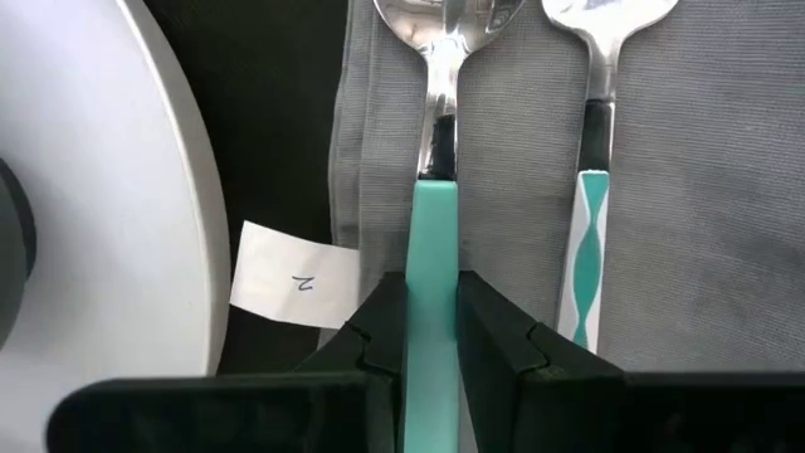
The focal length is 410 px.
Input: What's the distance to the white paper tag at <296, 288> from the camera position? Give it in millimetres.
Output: 115 mm
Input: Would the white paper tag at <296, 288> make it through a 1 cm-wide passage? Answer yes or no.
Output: no
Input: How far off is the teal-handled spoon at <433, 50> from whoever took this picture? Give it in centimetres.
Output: 9.9 cm
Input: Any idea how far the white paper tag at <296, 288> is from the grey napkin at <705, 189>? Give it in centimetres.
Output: 10.6 cm
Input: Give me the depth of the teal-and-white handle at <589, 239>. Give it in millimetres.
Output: 98 mm
